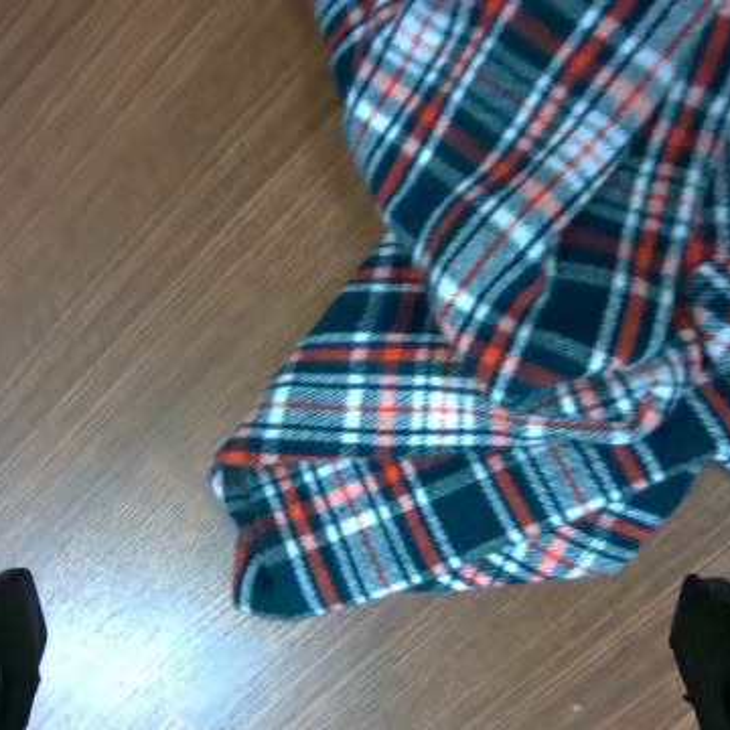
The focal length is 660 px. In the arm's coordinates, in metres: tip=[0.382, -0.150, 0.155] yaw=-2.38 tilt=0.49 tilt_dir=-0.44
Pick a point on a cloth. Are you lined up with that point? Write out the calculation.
Cloth: at (637, 307)
Where the gripper would land: (450, 472)
Error right in the picture ~ 0.060 m
Error up in the picture ~ 0.055 m
Picture right, in the arm's axes = (cos(yaw), sin(yaw)) = (cos(-2.38), sin(-2.38)) = (-0.724, -0.690)
Picture up, in the arm's axes = (-sin(yaw), cos(yaw)) = (0.690, -0.724)
Move = error right * picture right + error up * picture up = 0.060 * (-0.724, -0.690) + 0.055 * (0.690, -0.724) = (-0.005, -0.081) m
Target = tip + move = (0.382, -0.150) + (-0.005, -0.081) = (0.377, -0.231) m
Distance to move = sqrt((-0.005)**2 + (-0.081)**2) = 0.081 m
Lined up (within 0.02 m)? 0.081 >= 0.02, so no
